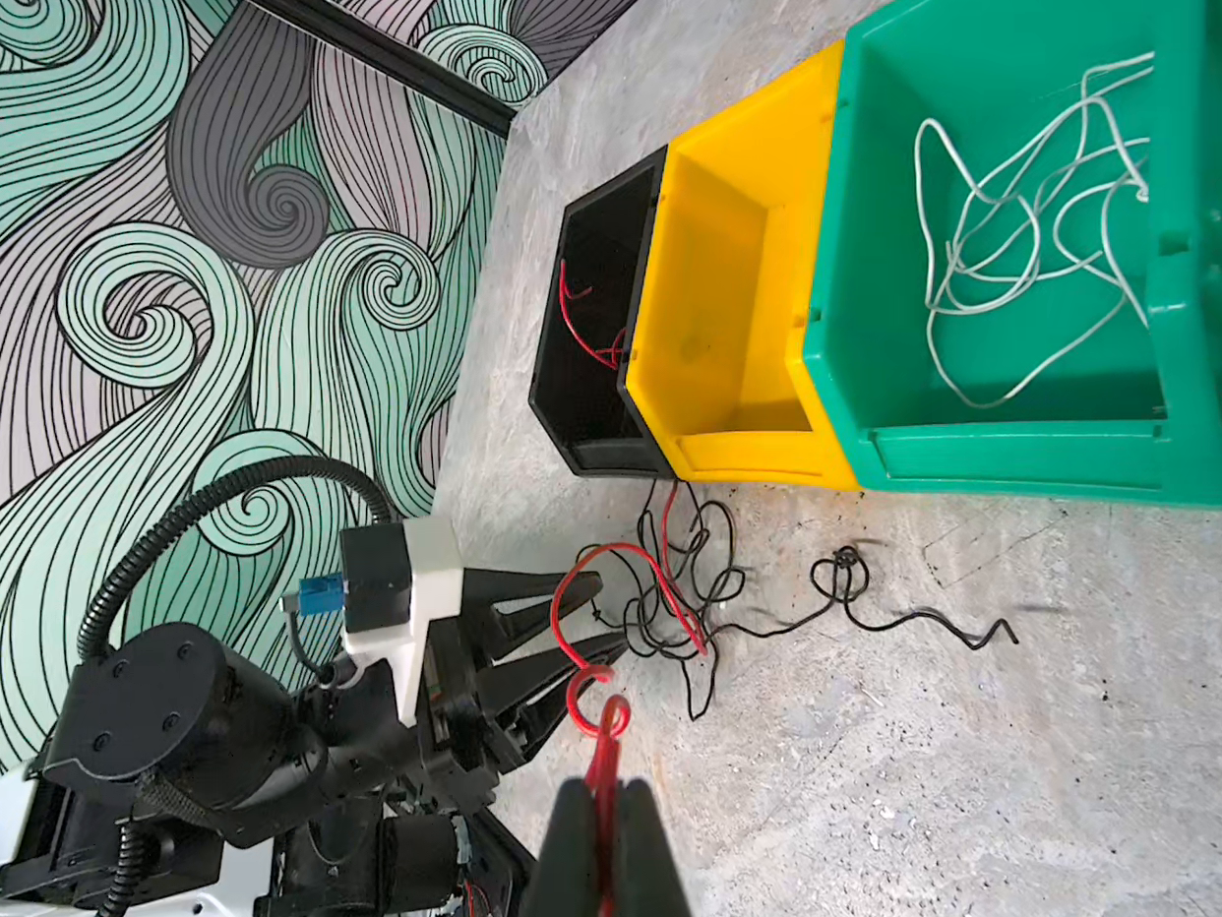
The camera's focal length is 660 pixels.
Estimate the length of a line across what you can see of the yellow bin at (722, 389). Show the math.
Physical span ≈ 18.1 cm
Edges: (731, 109), (743, 480)
Span in pixels = √((743 - 731)² + (480 - 109)²) = 371 px
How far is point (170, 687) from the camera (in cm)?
25.8
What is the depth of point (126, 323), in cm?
69.8
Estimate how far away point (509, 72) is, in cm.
84.9
